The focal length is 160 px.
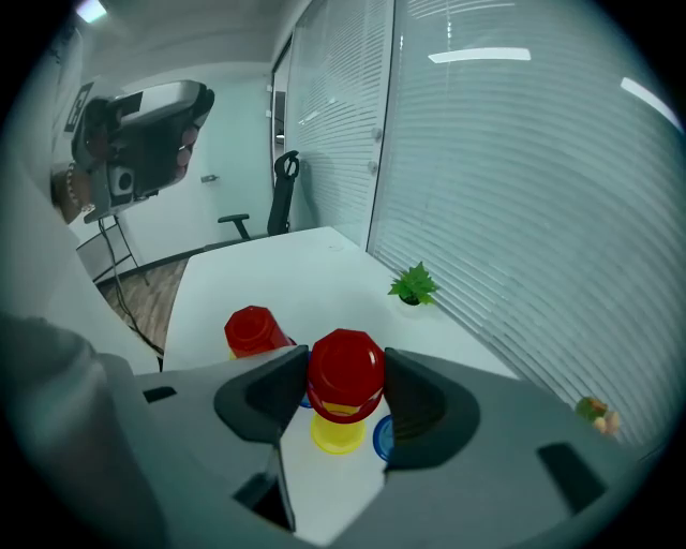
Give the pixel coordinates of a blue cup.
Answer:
[382, 438]

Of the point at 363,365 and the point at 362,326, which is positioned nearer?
the point at 363,365

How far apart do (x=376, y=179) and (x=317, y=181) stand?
0.47 meters

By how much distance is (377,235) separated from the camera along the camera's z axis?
0.52m

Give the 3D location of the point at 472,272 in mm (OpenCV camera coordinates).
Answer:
(274, 0, 297)

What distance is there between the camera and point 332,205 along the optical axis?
0.72 metres

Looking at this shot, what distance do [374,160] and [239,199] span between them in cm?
206.8

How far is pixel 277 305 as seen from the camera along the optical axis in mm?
341

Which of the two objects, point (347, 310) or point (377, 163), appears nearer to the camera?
point (347, 310)

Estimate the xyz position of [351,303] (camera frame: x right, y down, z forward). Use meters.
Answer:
(0.014, 0.070, 0.360)

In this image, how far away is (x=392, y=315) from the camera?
1.108 feet

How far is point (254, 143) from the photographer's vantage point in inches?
58.96

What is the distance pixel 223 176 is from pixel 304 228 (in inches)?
58.84

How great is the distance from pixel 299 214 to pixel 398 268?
955 mm

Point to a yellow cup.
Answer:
(337,433)

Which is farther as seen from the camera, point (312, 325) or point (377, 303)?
point (377, 303)

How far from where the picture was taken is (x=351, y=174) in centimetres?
54.4

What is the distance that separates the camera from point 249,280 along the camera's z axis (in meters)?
0.40

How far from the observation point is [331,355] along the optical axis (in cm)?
8.3
